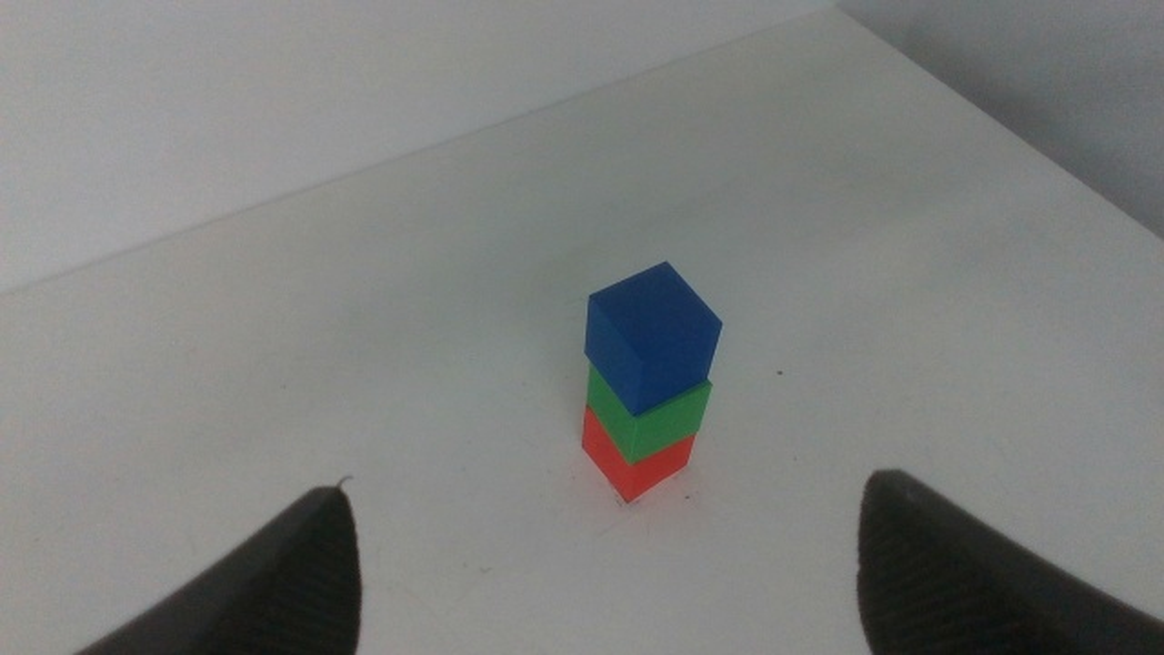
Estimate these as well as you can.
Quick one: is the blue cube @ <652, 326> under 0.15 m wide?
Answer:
Yes
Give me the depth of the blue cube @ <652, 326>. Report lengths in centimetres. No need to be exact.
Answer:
I'd estimate 41 cm.
